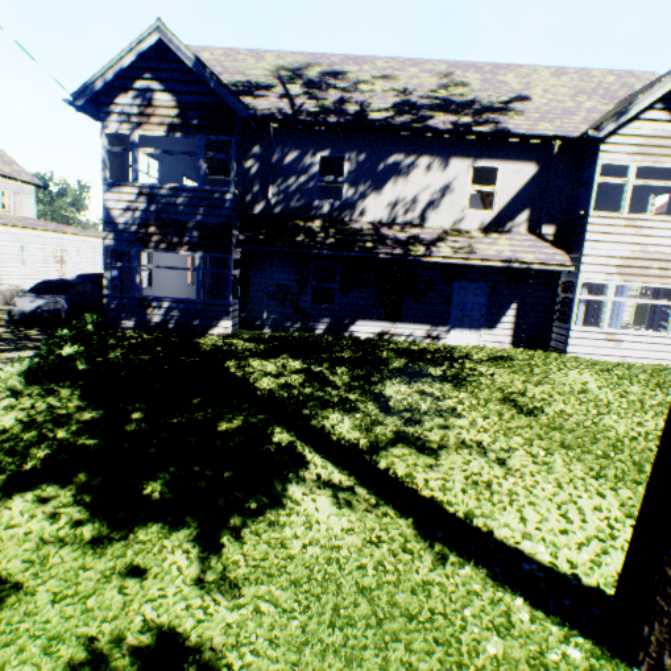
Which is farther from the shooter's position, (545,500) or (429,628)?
(545,500)

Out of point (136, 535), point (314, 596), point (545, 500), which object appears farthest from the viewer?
point (545, 500)

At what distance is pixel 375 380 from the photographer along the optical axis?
405 inches

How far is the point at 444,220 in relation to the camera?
1416cm

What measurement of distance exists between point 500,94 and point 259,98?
28.8 ft

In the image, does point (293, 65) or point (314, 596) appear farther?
point (293, 65)

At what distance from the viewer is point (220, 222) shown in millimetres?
13246

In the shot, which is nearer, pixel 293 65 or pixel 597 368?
pixel 597 368

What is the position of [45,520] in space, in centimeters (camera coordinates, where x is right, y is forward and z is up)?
(-348, 501, -221)

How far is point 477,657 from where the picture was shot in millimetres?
3865

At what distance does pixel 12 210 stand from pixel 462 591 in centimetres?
3571

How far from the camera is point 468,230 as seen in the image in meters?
14.1

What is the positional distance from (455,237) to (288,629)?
40.2 feet

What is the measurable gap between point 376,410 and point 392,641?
4.66 m

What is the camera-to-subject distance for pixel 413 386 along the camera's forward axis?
9.85 meters

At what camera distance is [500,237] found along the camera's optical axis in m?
13.8

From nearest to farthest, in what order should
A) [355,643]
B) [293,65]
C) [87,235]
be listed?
[355,643] → [293,65] → [87,235]

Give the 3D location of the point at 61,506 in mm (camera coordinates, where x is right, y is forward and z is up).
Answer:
(-3401, 5180, -2125)

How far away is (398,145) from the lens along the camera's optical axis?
1384 cm

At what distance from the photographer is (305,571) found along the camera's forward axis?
461 centimetres

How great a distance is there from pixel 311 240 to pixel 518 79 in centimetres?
1119

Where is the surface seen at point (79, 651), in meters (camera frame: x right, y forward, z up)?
(-2.25, 3.65, -2.78)

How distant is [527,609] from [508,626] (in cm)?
42
